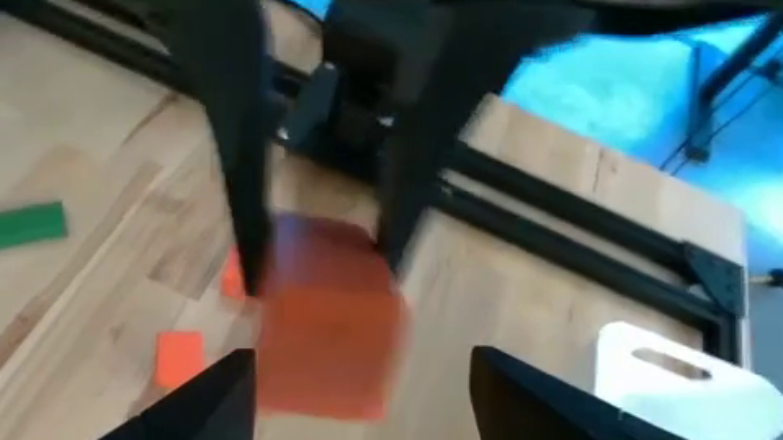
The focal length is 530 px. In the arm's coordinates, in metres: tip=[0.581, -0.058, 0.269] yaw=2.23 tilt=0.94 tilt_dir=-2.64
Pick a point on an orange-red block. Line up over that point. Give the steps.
Orange-red block: pixel (331, 300)
Where the gripper would land: (364, 379)
Gap right in the image: about -0.010 m
Gap up in the image: about 0.012 m
Image right, in the arm's axes = (cos(yaw), sin(yaw)) = (cos(2.23), sin(2.23)) = (-0.612, 0.790)
Image up, in the arm's axes = (-sin(yaw), cos(yaw)) = (-0.790, -0.612)
Move = gap right * image right + gap up * image up = -0.010 * (-0.612, 0.790) + 0.012 * (-0.790, -0.612) = (-0.003, -0.015) m
Target = tip + move = (0.581, -0.058) + (-0.003, -0.015) = (0.578, -0.073) m
Distance to move = sqrt((-0.003)^2 + (-0.015)^2) = 0.015 m
Already lined up (within 0.02 m)? 0.015 < 0.02, so yes
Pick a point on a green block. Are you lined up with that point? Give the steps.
Green block: pixel (22, 226)
Where the gripper would land: (364, 379)
Gap right in the image: about -0.184 m
Gap up in the image: about 0.195 m
Image right, in the arm's axes = (cos(yaw), sin(yaw)) = (cos(2.23), sin(2.23)) = (-0.612, 0.790)
Image up, in the arm's axes = (-sin(yaw), cos(yaw)) = (-0.790, -0.612)
Move = gap right * image right + gap up * image up = -0.184 * (-0.612, 0.790) + 0.195 * (-0.790, -0.612) = (-0.041, -0.265) m
Target = tip + move = (0.581, -0.058) + (-0.041, -0.265) = (0.540, -0.323) m
Distance to move = sqrt((-0.041)^2 + (-0.265)^2) = 0.268 m
Lined up (within 0.02 m)? 0.268 >= 0.02, so no
